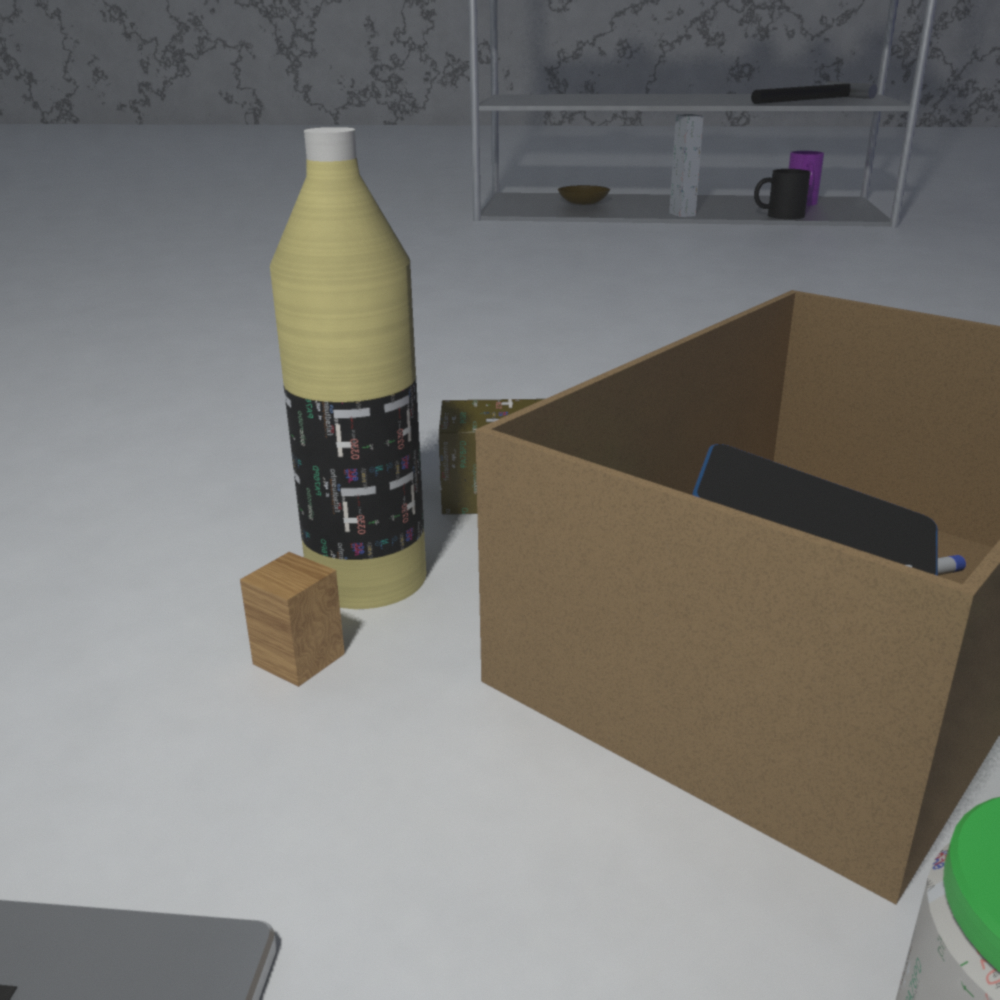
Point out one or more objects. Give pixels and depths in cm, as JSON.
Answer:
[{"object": "block", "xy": [293, 617], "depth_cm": 58.0}, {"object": "phone", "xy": [817, 507], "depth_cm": 60.0}]

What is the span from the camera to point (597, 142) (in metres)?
3.058

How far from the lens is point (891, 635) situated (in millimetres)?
403

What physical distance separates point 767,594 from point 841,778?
3.68 inches

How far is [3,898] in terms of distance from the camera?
459 mm

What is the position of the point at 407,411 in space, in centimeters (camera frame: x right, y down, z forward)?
(-6.1, -5.8, 63.6)

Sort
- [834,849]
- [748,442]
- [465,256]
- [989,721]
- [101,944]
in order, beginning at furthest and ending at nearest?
[465,256] → [748,442] → [989,721] → [834,849] → [101,944]

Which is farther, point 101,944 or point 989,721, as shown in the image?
point 989,721

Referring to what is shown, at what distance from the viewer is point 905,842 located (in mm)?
435

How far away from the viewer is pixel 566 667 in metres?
0.545

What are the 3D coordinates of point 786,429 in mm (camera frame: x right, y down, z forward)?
(244, -60, 822)

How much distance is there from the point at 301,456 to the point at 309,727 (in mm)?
179

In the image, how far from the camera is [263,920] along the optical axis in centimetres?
44.6

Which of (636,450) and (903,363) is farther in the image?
(903,363)

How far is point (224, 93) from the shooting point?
3617 mm

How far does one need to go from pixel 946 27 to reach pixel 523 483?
3457mm

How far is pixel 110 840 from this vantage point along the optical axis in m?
0.490

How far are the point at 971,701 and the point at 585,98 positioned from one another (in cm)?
177.4
